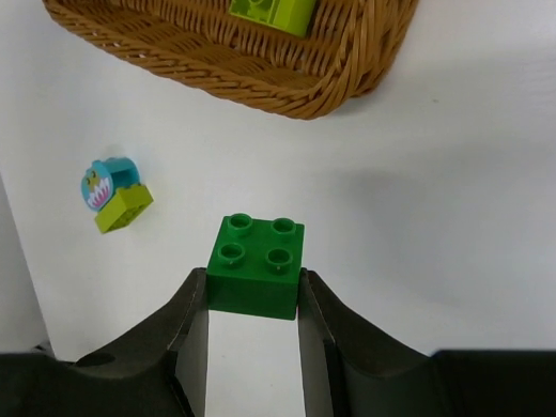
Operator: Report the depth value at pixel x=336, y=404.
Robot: About 3.0 in.
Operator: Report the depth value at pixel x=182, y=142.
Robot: About 14.5 in.
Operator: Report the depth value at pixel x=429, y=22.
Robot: About 9.1 in.
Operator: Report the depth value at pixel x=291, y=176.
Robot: About 12.2 in.
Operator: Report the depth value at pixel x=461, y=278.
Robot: About 10.0 in.
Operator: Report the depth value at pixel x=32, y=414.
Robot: About 1.4 in.
